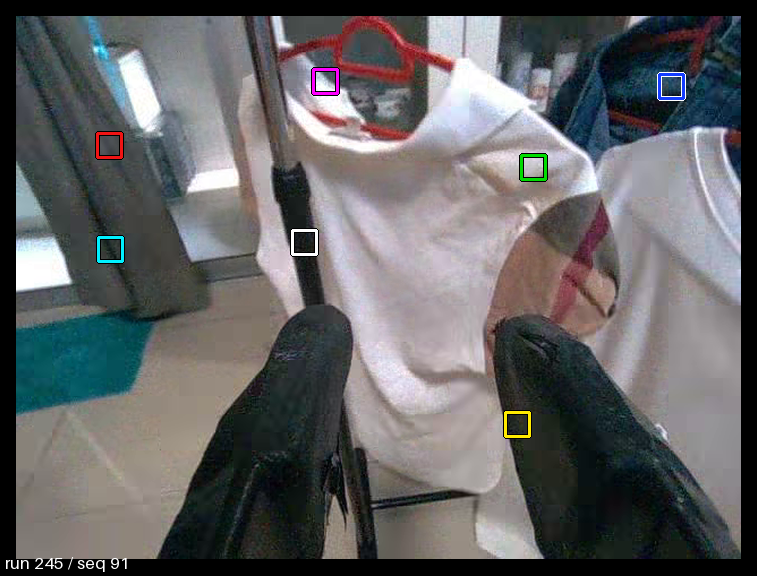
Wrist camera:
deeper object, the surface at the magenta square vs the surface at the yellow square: surface at the magenta square
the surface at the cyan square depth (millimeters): 1075
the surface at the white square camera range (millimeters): 389
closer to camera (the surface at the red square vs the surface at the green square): surface at the green square
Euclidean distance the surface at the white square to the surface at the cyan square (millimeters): 891
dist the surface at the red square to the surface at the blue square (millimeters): 991
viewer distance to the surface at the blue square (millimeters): 392
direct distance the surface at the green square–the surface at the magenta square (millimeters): 199
